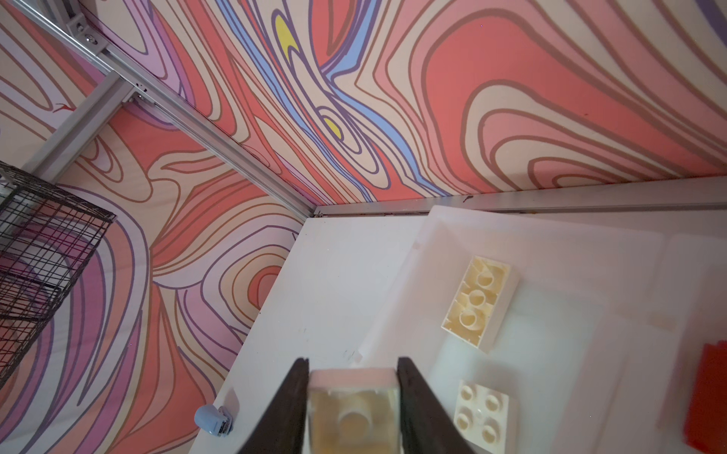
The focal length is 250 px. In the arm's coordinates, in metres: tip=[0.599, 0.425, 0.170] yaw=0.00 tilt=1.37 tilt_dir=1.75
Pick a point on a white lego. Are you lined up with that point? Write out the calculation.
White lego: at (352, 408)
Going straight down, the gripper lands at: (352, 371)
Error right in the picture ≈ 0.005 m
Error up in the picture ≈ -0.013 m
Picture right, in the arm's axes = (cos(yaw), sin(yaw)) = (cos(0.00), sin(0.00)) = (1.000, 0.000)
Picture up, in the arm's axes = (-sin(yaw), cos(yaw)) = (0.000, 1.000)
Move = error right · picture right + error up · picture up = 0.005 · (1.000, 0.000) + (-0.013) · (0.000, 1.000) = (0.005, -0.013) m
Target = tip + move = (0.599, 0.425) + (0.005, -0.013) = (0.604, 0.412) m
Distance to move = √(0.005² + (-0.013)²) = 0.014 m
Lined up (within 0.02 m)? 0.014 < 0.02, so yes
